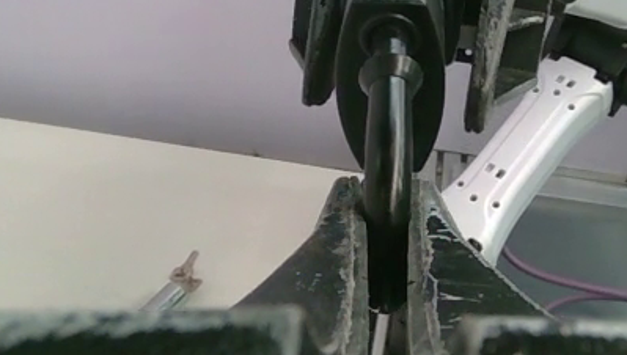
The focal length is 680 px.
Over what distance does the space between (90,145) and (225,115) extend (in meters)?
0.161

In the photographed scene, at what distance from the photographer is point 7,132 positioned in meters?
0.858

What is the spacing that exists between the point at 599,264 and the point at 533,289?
88 mm

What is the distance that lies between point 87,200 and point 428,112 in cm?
67.2

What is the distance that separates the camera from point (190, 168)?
31.88 inches

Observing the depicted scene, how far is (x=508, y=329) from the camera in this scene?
34 mm

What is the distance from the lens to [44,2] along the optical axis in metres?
0.828

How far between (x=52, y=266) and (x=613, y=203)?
61.0 centimetres

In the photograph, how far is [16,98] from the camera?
0.926 metres

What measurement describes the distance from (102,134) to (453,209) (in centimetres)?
50.2

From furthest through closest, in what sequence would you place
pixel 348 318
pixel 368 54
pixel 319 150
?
pixel 319 150, pixel 368 54, pixel 348 318

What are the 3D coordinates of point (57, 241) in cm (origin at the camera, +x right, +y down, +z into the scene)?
(-25.1, 6.1, 71.8)

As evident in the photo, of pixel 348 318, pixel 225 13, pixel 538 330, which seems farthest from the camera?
pixel 225 13

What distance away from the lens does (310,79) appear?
175mm

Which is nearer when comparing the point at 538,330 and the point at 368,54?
the point at 538,330

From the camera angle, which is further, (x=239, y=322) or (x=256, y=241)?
(x=256, y=241)

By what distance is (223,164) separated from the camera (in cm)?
81.8

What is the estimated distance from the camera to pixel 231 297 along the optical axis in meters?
0.661

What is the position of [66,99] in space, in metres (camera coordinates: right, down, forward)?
(-0.314, -0.103, 0.911)

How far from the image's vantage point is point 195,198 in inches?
30.22

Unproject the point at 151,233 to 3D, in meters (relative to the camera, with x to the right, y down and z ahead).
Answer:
(-0.162, 0.055, 0.727)

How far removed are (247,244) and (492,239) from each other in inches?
11.66

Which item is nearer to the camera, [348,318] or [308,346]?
[308,346]
